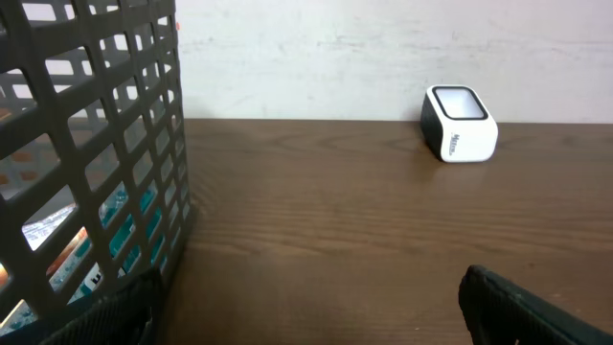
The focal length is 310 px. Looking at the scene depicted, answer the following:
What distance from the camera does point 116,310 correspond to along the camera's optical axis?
0.251 feet

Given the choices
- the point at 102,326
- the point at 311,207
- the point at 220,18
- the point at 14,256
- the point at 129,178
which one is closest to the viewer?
the point at 102,326

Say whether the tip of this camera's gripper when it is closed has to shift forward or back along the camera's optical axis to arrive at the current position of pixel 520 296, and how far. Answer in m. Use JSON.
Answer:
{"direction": "back", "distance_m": 0.024}

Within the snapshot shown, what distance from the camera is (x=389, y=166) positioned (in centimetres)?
46.6

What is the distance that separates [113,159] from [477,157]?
47.3 cm

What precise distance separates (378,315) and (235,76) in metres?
0.451

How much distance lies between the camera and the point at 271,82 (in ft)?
1.828

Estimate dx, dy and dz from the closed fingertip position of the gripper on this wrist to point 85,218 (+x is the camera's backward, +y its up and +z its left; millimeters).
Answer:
(-39, 14, 96)

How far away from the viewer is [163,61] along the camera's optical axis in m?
0.208

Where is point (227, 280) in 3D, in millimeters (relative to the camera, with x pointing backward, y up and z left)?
(-289, -100, 76)

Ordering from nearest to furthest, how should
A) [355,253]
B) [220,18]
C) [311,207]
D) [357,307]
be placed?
[357,307], [355,253], [311,207], [220,18]

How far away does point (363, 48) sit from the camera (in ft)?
1.744

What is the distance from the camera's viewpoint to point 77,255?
13.6cm

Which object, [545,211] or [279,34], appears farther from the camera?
[279,34]

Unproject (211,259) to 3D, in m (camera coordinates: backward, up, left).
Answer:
(-0.309, -0.086, 0.097)

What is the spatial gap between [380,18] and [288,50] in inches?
6.30

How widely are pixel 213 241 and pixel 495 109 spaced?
57.1cm

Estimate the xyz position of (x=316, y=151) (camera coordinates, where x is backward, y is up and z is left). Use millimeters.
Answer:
(-493, 33, -12)

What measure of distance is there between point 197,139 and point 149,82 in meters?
0.342

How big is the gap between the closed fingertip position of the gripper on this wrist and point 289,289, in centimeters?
20.1

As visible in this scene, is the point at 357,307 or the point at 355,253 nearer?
the point at 357,307

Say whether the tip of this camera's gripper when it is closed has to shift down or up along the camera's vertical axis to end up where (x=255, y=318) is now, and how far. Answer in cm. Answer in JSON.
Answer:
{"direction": "down", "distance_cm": 8.7}

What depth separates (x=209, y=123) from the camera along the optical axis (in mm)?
572

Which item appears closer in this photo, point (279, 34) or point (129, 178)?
point (129, 178)

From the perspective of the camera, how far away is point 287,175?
1.432 feet

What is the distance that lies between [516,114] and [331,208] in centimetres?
46.9

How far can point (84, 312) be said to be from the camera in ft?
0.219
